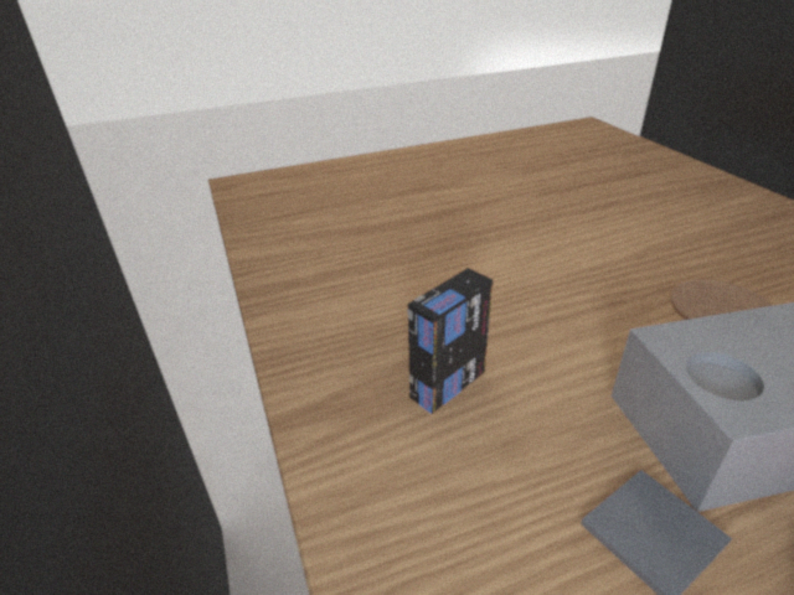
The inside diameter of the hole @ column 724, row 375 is 0.045 m.
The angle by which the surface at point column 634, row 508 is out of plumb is 90 deg.
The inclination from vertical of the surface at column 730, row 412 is 90 deg.
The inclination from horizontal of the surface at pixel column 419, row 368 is 90 deg.
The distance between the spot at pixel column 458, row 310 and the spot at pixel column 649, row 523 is 0.181 m.
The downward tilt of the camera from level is 35 deg.
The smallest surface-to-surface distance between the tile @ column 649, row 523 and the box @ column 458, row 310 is 0.130 m.
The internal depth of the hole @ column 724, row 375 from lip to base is 0.009 m.
